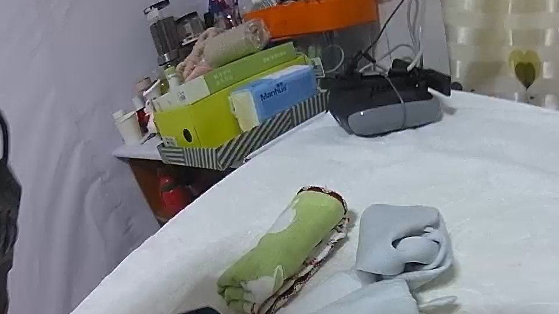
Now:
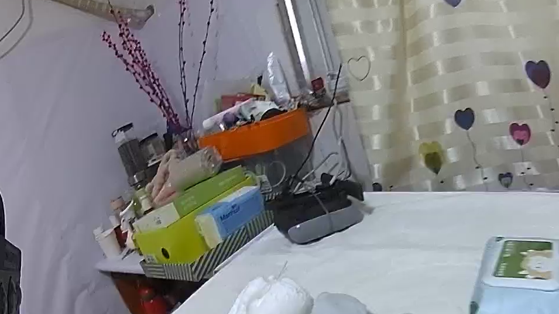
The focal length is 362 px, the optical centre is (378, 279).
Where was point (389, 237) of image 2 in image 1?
[481, 145]
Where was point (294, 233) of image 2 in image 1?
[356, 121]
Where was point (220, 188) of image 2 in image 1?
[264, 64]
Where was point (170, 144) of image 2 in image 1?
[211, 23]
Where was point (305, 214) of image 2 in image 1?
[373, 100]
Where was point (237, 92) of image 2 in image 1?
out of view
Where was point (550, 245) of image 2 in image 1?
out of view
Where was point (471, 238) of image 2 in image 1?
out of view
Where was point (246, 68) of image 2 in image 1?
out of view
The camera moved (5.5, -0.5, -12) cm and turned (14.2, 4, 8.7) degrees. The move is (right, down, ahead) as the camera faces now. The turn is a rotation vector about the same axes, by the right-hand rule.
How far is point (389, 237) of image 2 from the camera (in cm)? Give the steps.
Same point in image 1: (481, 145)
Lens distortion: too large to triangulate
Depth by eye ≈ 52.9 cm
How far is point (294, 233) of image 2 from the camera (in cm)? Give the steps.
Same point in image 1: (356, 121)
Lens distortion: too large to triangulate
Depth by eye ≈ 56.1 cm
